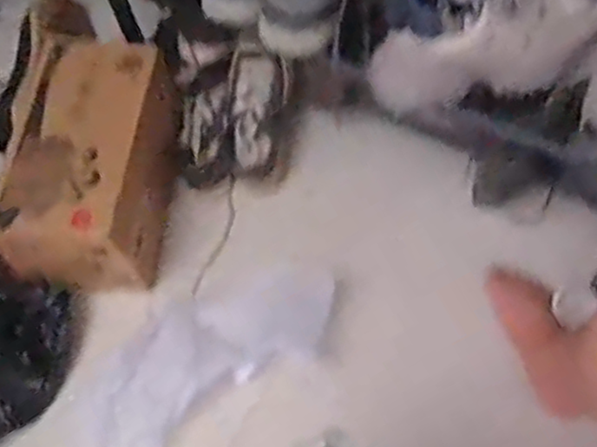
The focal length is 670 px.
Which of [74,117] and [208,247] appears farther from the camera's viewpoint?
[208,247]

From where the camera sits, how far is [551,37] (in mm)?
674

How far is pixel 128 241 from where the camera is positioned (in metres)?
0.89

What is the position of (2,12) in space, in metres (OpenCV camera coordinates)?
(-0.515, -0.363, 1.249)

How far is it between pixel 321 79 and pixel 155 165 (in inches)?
10.41

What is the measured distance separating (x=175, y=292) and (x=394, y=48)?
0.45 m

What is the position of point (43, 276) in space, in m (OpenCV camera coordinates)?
(-0.346, 0.074, 0.930)

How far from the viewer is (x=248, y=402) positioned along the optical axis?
873mm

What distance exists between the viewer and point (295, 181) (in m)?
1.04

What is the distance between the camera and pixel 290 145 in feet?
3.35

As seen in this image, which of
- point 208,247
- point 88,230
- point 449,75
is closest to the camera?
point 449,75

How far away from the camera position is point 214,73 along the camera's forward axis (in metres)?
1.03

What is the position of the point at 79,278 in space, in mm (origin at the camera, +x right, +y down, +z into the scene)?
(-299, 77, 931)

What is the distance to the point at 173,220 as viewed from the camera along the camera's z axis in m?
0.99

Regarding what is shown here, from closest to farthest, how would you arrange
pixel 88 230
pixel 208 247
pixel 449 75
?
1. pixel 449 75
2. pixel 88 230
3. pixel 208 247

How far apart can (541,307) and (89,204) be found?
58.1cm

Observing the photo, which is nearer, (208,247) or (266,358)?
(266,358)

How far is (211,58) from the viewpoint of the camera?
1026 mm

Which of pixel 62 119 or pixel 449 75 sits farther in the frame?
pixel 62 119

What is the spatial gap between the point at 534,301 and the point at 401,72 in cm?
33.7

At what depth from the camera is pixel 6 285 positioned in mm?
918

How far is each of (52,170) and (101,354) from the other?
242mm

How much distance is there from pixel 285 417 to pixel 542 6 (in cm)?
56.8
